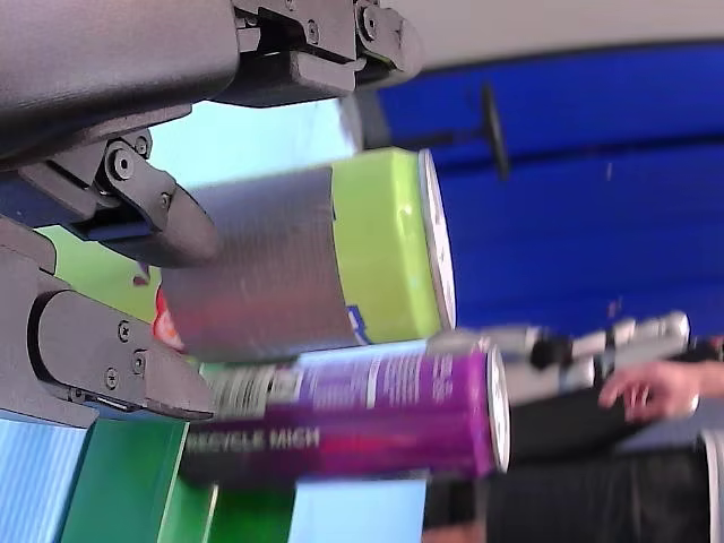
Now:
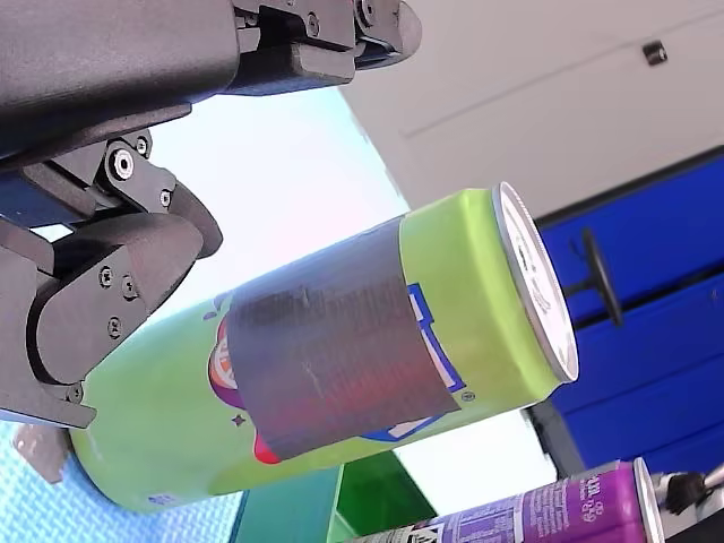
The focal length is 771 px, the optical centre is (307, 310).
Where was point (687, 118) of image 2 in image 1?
[610, 3]
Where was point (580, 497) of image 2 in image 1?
[433, 374]
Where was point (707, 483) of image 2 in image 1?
[574, 355]
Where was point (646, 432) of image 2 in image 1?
[516, 286]
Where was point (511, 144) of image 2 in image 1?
out of view
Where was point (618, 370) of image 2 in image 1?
[495, 219]
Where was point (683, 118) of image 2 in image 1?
[607, 2]
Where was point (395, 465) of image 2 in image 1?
hidden
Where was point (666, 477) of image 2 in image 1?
[532, 339]
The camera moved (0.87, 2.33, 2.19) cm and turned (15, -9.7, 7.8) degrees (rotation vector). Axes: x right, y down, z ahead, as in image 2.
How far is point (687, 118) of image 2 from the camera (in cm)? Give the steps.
Same point in image 1: (610, 3)
Lens distortion: too large to triangulate
Depth by eye ≈ 211.5 cm
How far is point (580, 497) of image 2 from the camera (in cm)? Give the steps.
Same point in image 1: (433, 374)
Lens distortion: too large to triangulate
Depth by eye ≈ 25.2 cm
